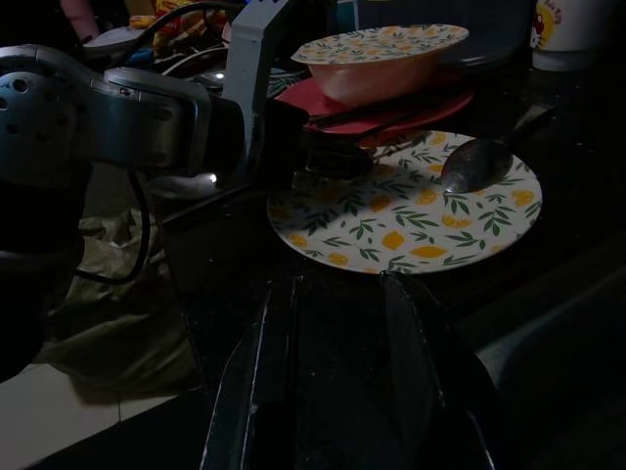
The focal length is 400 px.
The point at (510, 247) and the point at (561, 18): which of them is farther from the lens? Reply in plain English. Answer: The point at (561, 18) is further.
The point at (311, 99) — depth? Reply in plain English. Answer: It's 450 mm away.
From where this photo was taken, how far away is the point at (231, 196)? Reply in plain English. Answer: The camera is 334 mm from the point at (231, 196).
